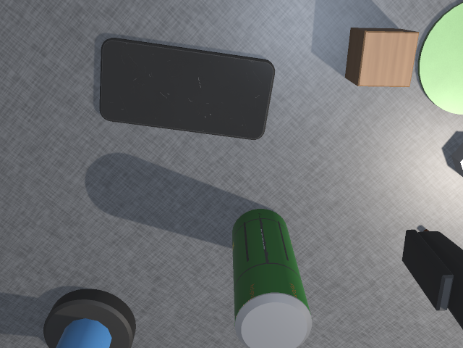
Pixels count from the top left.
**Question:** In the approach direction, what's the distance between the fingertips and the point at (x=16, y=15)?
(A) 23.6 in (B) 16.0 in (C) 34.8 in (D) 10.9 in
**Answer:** (D)

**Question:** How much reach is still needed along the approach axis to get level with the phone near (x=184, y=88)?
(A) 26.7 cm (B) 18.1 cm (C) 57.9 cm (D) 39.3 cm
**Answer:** (A)

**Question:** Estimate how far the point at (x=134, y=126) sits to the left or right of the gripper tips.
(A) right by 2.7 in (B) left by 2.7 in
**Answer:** (B)

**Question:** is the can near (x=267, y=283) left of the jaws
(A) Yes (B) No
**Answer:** (B)

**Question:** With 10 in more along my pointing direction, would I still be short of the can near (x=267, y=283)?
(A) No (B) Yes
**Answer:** (A)

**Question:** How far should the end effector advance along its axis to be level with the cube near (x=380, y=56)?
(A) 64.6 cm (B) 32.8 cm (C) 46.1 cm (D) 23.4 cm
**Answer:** (D)

